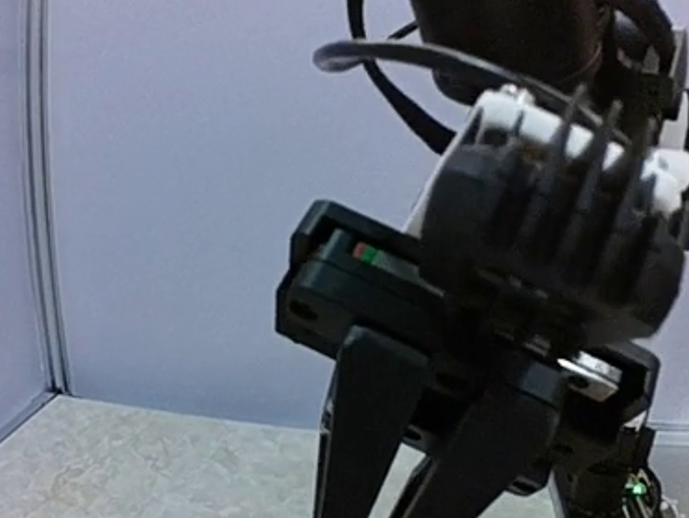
Is distance camera to the spot at (675, 380) smaller than 2 m? Return a boolean. -> True
Can you see whether the spot at (588, 456) or the spot at (499, 411) is farther from the camera? Answer in a sentence. -> Of the spot at (588, 456) and the spot at (499, 411), the more distant from the viewpoint is the spot at (588, 456).
So how far away from us is the spot at (259, 200) in this picture? Round it. Answer in a sentence. -> Along the camera's viewing axis, the spot at (259, 200) is 0.83 m out.
how far away is the spot at (137, 296) from the camera in this shot
Round it. Answer in a sentence. -> In this image, the depth of the spot at (137, 296) is roughly 0.89 m.
which one is more distant the spot at (542, 195) or the spot at (248, 28)
Answer in a sentence. -> Seen from the camera, of the spot at (542, 195) and the spot at (248, 28) the further one is the spot at (248, 28).
Give an estimate of the distance between the spot at (542, 195) and the spot at (137, 296). Round it. Answer in a sentence. -> Going straight from the spot at (542, 195) to the spot at (137, 296) covers 0.88 m.
How far would I have to move to get from the spot at (499, 411) to the spot at (259, 200) in a straight line? Round it. Answer in a sentence. -> Going straight from the spot at (499, 411) to the spot at (259, 200) covers 0.72 m.
